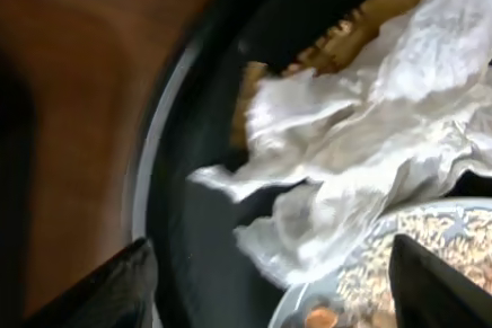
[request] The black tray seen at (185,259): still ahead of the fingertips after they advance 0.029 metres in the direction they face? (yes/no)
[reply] Yes
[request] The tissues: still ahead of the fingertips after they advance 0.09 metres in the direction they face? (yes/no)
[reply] No
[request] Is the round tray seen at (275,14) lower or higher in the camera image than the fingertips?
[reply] Higher
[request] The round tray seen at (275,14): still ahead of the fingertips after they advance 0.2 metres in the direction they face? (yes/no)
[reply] No
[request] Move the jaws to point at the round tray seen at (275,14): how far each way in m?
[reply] right by 0.000 / up by 0.046
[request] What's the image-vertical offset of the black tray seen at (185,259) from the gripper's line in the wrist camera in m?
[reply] down by 0.076
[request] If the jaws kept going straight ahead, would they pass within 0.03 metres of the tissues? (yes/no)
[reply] No
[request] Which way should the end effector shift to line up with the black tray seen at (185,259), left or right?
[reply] left
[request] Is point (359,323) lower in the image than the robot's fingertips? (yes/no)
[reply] Yes
